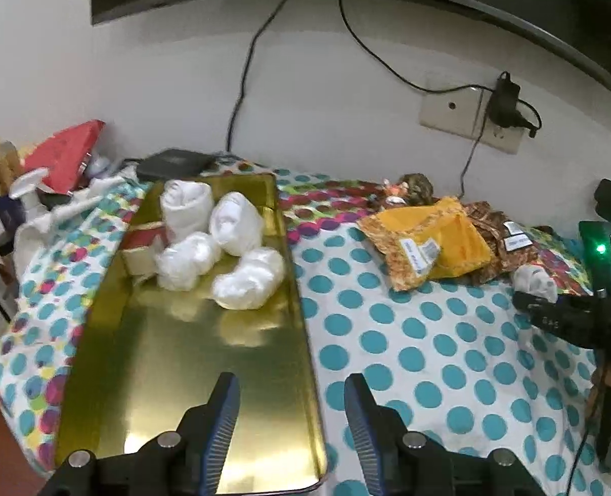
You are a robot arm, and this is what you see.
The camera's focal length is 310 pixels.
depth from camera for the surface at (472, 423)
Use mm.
The depth of the surface at (472, 423) is 186 millimeters.
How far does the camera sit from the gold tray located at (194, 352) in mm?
The distance between the camera and the gold tray located at (194, 352) comes out to 221 millimeters.
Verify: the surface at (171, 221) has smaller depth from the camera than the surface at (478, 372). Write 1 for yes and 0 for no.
0
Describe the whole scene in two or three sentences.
A shiny gold tray holding several white wrapped bundles and a small red and white item sits on a polka-dot covered table. To the right are yellow and brown packets and part of a black device with a green light, while a red packet and other clutter lie at the left. Behind the table is a pale wall with black cables and a plugged-in socket, and two dark gripper fingers reach in from the bottom.
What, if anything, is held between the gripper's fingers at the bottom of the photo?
Nothing; the gripper is empty.
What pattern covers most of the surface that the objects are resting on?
It is a white covering with mostly teal polka dots, plus some multicoloured dotted areas.
